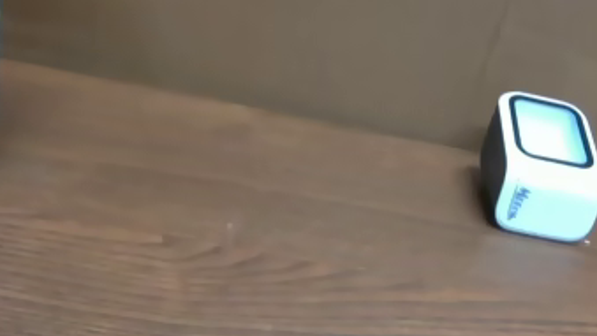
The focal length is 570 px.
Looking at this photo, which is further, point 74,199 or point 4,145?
point 4,145

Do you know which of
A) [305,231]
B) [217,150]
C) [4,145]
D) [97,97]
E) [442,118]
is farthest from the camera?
[442,118]

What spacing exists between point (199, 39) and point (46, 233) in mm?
286

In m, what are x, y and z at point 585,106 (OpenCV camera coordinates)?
(0.307, -0.066, 0.596)

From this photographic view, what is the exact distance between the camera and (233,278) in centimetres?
37.3

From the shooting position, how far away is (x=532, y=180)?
1.519 feet

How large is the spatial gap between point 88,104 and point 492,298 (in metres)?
0.401

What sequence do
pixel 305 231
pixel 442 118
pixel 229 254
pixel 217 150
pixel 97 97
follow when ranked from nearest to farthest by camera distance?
pixel 229 254
pixel 305 231
pixel 217 150
pixel 97 97
pixel 442 118

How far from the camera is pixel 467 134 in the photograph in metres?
0.622

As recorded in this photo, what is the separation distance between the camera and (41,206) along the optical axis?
405mm

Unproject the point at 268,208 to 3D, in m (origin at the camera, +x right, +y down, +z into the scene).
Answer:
(-0.023, 0.032, 0.453)

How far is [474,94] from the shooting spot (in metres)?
0.601

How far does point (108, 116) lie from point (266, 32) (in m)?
0.176

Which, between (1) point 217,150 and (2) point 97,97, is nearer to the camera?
(1) point 217,150

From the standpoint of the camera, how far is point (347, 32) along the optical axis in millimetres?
583

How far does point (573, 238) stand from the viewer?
0.482 meters

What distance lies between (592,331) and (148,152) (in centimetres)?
37.6

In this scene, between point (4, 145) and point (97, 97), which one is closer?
point (4, 145)

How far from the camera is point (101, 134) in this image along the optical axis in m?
0.509

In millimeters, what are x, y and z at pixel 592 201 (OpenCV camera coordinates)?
(248, 28, 466)

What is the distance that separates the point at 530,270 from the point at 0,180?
0.406m

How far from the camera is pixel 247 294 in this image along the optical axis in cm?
36.2

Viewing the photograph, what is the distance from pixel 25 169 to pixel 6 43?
23.7 cm
